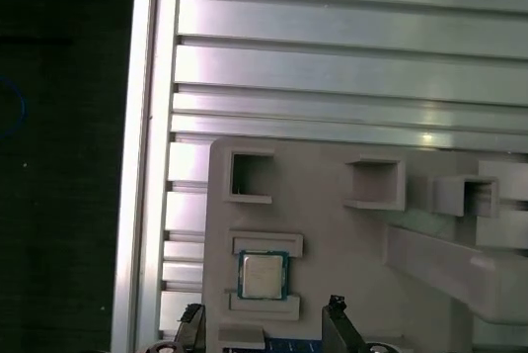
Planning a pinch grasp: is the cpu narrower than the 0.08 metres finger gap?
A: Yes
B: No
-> A
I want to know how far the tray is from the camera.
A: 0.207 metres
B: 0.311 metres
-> B
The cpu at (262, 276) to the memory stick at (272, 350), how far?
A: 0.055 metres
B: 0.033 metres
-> A
